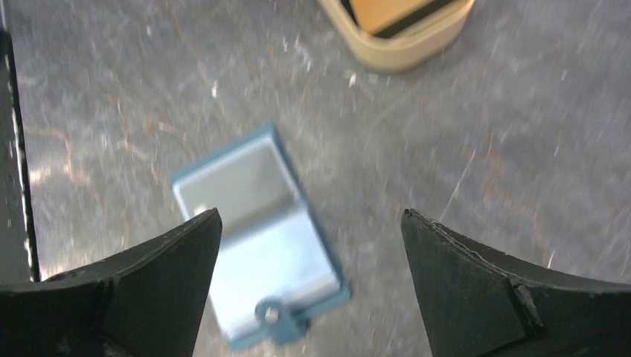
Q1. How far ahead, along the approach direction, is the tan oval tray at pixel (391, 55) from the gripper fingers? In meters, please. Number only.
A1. 0.146

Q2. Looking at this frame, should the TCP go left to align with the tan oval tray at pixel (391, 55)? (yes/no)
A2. No

